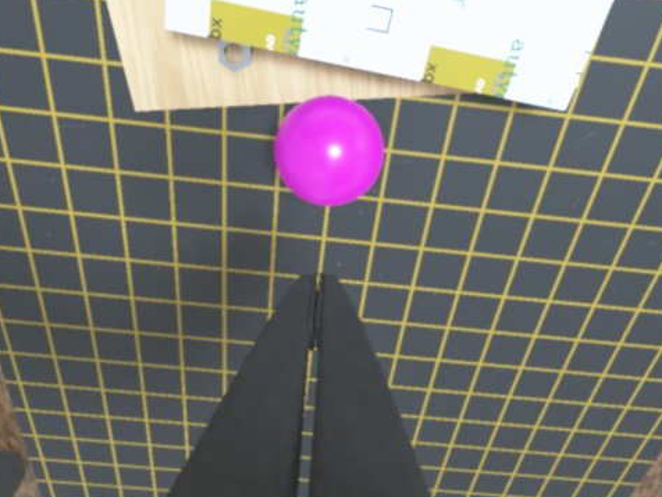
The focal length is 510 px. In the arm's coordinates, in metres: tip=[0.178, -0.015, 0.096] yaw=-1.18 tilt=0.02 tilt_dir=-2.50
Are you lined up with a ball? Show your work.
Ball: at (328, 151)
Spot straight below the gripper: (326, 164)
Error right in the image ≈ 0.001 m
Error up in the image ≈ 0.007 m
Image right, in the arm's axes = (cos(yaw), sin(yaw)) = (cos(-1.18), sin(-1.18)) = (0.381, -0.925)
Image up, in the arm's axes = (-sin(yaw), cos(yaw)) = (0.925, 0.381)
Move = error right × image right + error up × image up = 0.001 × (0.381, -0.925) + 0.007 × (0.925, 0.381) = (0.007, 0.002) m
New position = tip + move = (0.178, -0.015) + (0.007, 0.002) = (0.185, -0.013) m
Distance to move = √(0.007² + 0.002²) = 0.007 m
Lined up (within 0.02 m)? 0.007 < 0.02, so yes
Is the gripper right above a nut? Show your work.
Nut: at (232, 63)
Spot straight below the gripper: (326, 164)
Error right in the image ≈ -0.058 m
Error up in the image ≈ 0.042 m
Image right, in the arm's axes = (cos(yaw), sin(yaw)) = (cos(-1.18), sin(-1.18)) = (0.381, -0.925)
Image up, in the arm's axes = (-sin(yaw), cos(yaw)) = (0.925, 0.381)
Move = error right × image right + error up × image up = -0.058 × (0.381, -0.925) + 0.042 × (0.925, 0.381) = (0.017, 0.070) m
New position = tip + move = (0.178, -0.015) + (0.017, 0.070) = (0.195, 0.055) m
Distance to move = √(0.017² + 0.070²) = 0.072 m
Lined up (within 0.02 m)? 0.072 ≥ 0.02, so no
